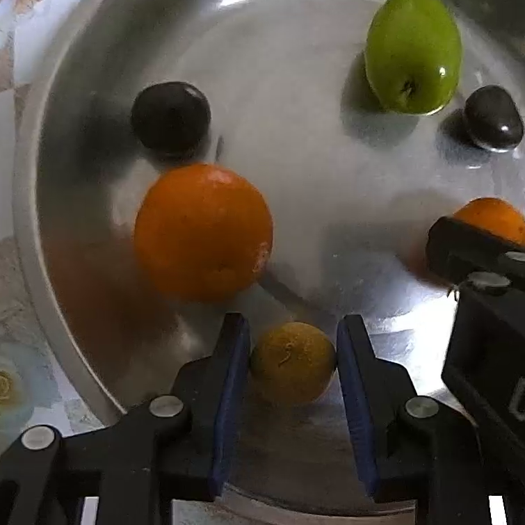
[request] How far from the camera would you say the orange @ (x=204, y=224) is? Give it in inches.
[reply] The orange @ (x=204, y=224) sits about 4.4 in away.
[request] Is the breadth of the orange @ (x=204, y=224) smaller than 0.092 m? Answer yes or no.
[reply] Yes.
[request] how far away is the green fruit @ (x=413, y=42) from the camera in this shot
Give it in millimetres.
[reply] About 133 mm.
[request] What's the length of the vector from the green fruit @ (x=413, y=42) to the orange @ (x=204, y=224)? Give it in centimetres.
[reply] Close to 9.2 cm.
